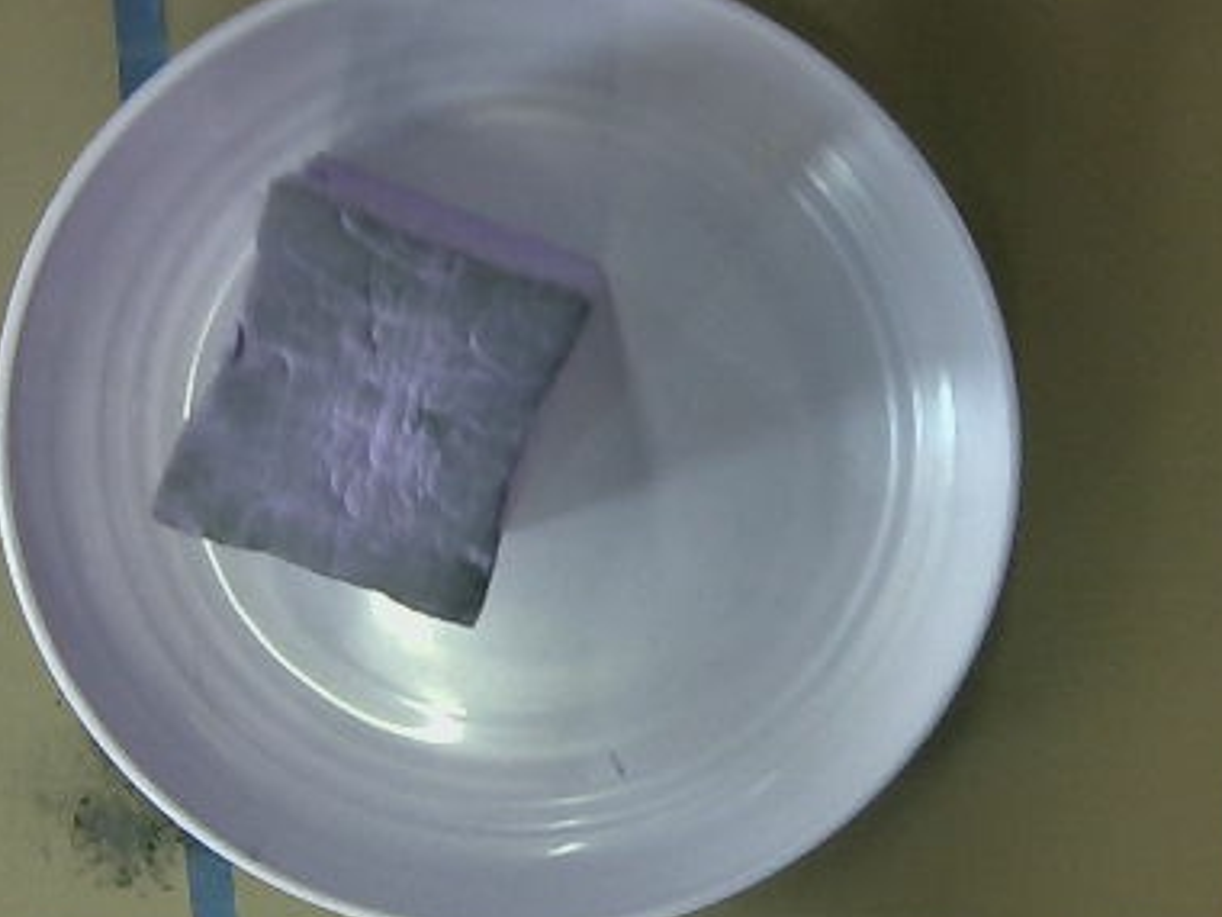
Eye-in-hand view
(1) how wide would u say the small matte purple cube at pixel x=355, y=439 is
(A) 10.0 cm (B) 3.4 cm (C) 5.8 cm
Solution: C
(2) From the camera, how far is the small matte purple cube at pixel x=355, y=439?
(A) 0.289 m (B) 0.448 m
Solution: A
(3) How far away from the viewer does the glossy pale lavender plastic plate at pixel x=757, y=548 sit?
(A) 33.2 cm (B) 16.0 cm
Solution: A
